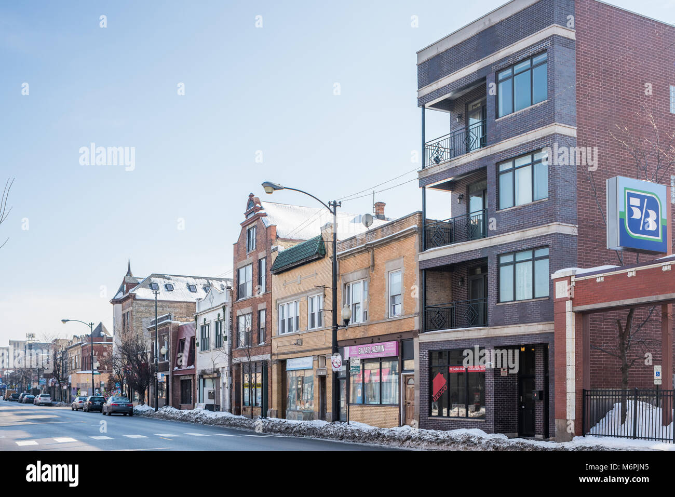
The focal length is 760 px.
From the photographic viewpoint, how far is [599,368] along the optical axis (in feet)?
81.0

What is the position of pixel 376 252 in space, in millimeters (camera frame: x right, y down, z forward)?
(1725, 162, 33969)

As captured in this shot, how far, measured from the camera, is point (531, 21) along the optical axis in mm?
26172

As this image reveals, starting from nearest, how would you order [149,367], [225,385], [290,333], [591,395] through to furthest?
[591,395] < [290,333] < [225,385] < [149,367]

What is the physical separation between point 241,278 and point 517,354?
88.3 ft

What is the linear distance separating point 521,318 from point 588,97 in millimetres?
7820

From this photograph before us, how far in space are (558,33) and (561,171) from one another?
182 inches

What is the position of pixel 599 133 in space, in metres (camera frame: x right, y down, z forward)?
(9.00, -3.95, 26.11)

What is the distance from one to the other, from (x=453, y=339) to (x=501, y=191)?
18.9 feet

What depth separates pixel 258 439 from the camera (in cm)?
2762

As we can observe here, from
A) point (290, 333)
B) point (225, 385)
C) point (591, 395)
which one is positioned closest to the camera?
point (591, 395)

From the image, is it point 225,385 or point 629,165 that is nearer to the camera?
point 629,165

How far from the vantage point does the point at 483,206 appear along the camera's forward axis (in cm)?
2969

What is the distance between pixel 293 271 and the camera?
42250mm

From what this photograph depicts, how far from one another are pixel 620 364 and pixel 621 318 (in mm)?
1553

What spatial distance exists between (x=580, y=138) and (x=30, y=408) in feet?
185

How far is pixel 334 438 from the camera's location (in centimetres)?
2847

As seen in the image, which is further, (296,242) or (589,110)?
(296,242)

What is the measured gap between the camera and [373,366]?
111ft

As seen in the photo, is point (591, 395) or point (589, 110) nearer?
point (591, 395)

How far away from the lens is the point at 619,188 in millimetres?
21609

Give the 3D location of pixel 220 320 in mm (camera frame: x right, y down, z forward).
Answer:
(-8150, 5046, 53250)
